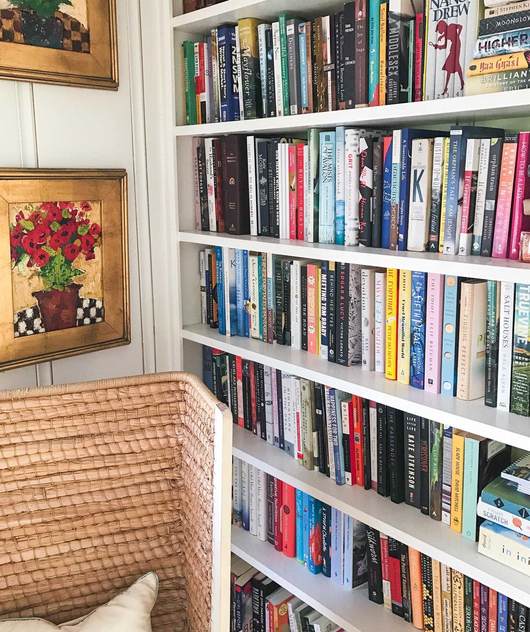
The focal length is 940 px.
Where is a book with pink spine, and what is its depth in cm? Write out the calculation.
Position in the image: (505, 196)
Edge pixels: (498, 258), (511, 134)
Size in pixels = √((511 − 498)² + (258 − 134)²) = 125 px
Real size ≈ 21.0 cm
Depth = focal length × real size ÷ size in pixels = 940 × 21.0 ÷ 125 = 157.9 cm
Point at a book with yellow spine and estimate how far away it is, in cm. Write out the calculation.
Position in the image: (444, 194)
Edge pixels: (440, 253), (448, 137)
Size in pixels = √((448 − 440)² + (253 − 137)²) = 116 px
Real size ≈ 20.4 cm
Depth = focal length × real size ÷ size in pixels = 940 × 20.4 ÷ 116 = 165.3 cm
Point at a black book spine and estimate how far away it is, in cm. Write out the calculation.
Position in the image: (491, 196)
Edge pixels: (485, 256), (496, 138)
Size in pixels = √((496 − 485)² + (256 − 138)²) = 119 px
Real size ≈ 20.1 cm
Depth = focal length × real size ÷ size in pixels = 940 × 20.1 ÷ 119 = 158.8 cm
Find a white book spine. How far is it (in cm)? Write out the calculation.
Position in the image: (504, 346)
Edge pixels: (503, 409), (507, 282)
Size in pixels = √((507 − 503)² + (409 − 282)²) = 127 px
Real size ≈ 21.9 cm
Depth = focal length × real size ÷ size in pixels = 940 × 21.9 ÷ 127 = 162.1 cm
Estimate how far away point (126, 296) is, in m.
2.080
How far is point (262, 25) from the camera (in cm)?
190.8
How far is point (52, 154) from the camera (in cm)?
193.4
